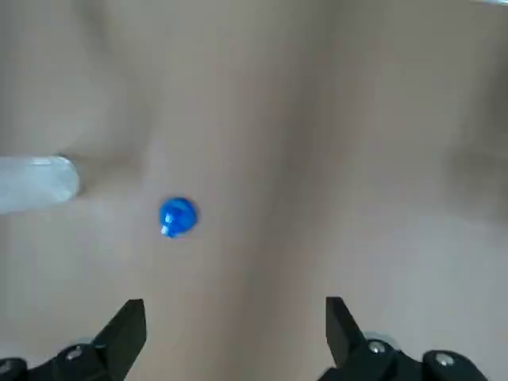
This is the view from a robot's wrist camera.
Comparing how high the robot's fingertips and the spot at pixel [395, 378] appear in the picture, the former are higher.
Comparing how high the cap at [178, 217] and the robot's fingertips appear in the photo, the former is higher.
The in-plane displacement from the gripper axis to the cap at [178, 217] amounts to 13 cm to the left and 3 cm down.
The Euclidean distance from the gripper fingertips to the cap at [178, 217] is 40 cm.
